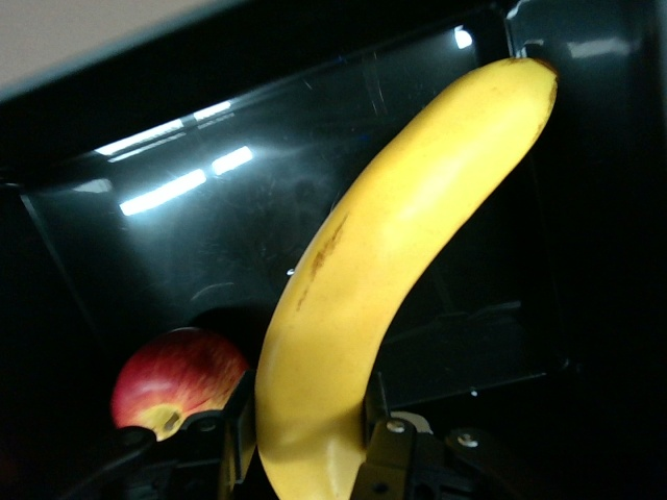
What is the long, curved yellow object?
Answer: It looks like a banana, possibly an artificial one.
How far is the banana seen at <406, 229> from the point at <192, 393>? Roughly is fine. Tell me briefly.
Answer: Close to 15 centimetres.
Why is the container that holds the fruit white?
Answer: It isn't white; it's black.
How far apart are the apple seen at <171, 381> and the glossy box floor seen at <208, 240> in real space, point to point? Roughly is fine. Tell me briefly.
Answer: Estimated: 9 centimetres.
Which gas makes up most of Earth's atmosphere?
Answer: Nitrogen.
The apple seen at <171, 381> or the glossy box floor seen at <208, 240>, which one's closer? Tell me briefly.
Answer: The apple is nearer.
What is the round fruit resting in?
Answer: The round fruit is resting in a shiny black container.
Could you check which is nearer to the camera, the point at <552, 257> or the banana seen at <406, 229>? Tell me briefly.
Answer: The banana seen at <406, 229> is the nearer one.
